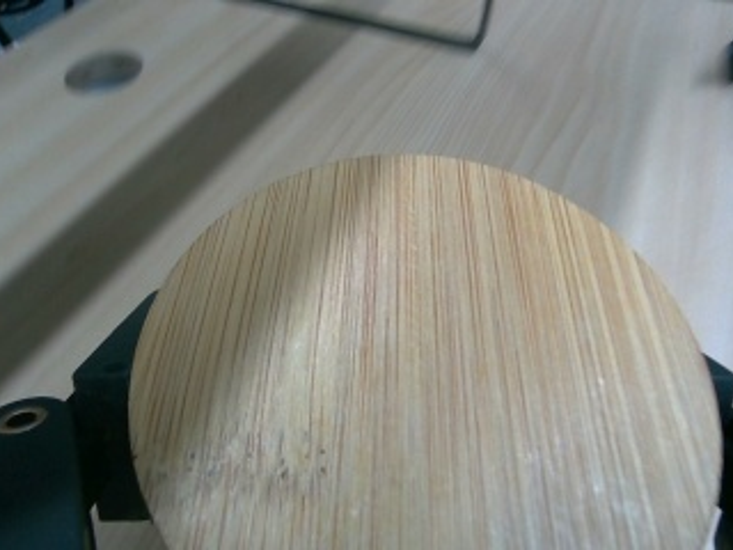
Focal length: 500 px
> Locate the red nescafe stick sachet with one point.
not in the image
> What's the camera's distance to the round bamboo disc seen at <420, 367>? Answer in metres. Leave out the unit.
0.067
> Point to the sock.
sock not found
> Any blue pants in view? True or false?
false
